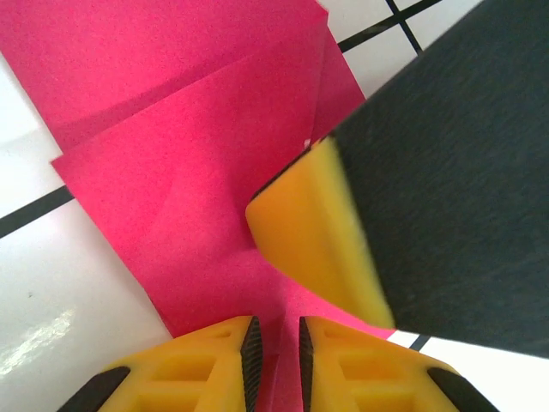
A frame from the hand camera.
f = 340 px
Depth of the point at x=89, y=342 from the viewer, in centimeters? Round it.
around 8 centimeters

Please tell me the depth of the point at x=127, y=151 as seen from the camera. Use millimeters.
around 88 millimeters

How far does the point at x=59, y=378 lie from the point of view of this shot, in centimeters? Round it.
around 8 centimeters

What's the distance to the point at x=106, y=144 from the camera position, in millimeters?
around 86 millimeters

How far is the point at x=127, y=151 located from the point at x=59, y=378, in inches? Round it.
around 2 inches

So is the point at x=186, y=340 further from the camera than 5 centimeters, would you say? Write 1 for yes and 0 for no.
1

